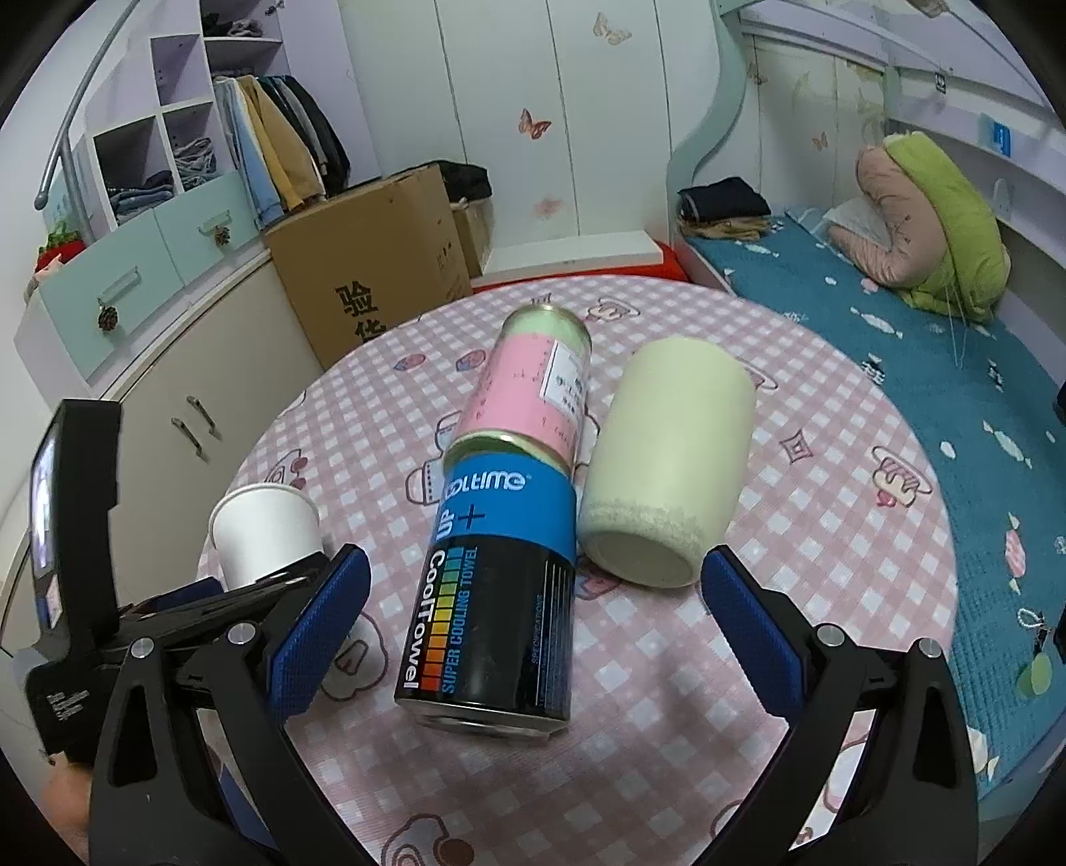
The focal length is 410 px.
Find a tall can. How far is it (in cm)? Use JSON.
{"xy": [527, 404], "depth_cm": 20.0}
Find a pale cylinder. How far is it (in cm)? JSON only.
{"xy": [664, 485], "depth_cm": 14.9}
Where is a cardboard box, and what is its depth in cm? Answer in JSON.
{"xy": [472, 214], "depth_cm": 128.4}
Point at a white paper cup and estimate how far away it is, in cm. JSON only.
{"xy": [260, 527], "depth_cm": 17.3}
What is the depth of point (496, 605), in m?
0.128
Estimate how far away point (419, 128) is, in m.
1.197
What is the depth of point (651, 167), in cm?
131.0
